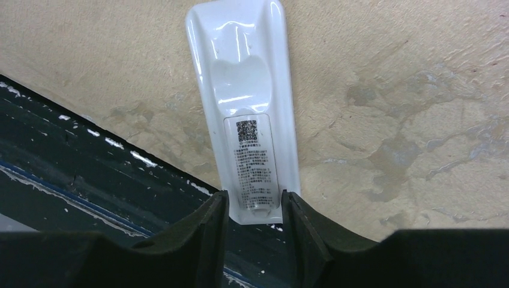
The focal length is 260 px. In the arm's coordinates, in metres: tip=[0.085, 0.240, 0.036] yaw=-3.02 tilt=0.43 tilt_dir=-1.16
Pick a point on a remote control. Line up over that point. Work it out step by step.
Remote control: pixel (243, 90)
Going straight down, the gripper lands at: (257, 186)
Offset right in the image ≈ -0.007 m
Offset up in the image ≈ 0.056 m
Image right, in the arm's axes = (cos(yaw), sin(yaw)) = (cos(-3.02), sin(-3.02)) = (-0.993, -0.121)
Image up, in the arm's axes = (-sin(yaw), cos(yaw)) = (0.121, -0.993)
Move = offset right * image right + offset up * image up = -0.007 * (-0.993, -0.121) + 0.056 * (0.121, -0.993) = (0.014, -0.055) m
New position = tip + move = (0.085, 0.240) + (0.014, -0.055) = (0.099, 0.185) m
Length of the move = sqrt(0.014^2 + (-0.055)^2) = 0.057 m
Already lined up (within 0.02 m)? 0.057 >= 0.02, so no
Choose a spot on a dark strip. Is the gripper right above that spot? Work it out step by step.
Dark strip: pixel (90, 168)
Going straight down, the gripper lands at: (257, 186)
Offset right in the image ≈ -0.121 m
Offset up in the image ≈ -0.004 m
Image right, in the arm's axes = (cos(yaw), sin(yaw)) = (cos(-3.02), sin(-3.02)) = (-0.993, -0.121)
Image up, in the arm's axes = (-sin(yaw), cos(yaw)) = (0.121, -0.993)
Move = offset right * image right + offset up * image up = -0.121 * (-0.993, -0.121) + (-0.004) * (0.121, -0.993) = (0.120, 0.019) m
New position = tip + move = (0.085, 0.240) + (0.120, 0.019) = (0.205, 0.259) m
Length of the move = sqrt(0.120^2 + 0.019^2) = 0.121 m
Lined up (within 0.02 m)? 0.121 >= 0.02, so no
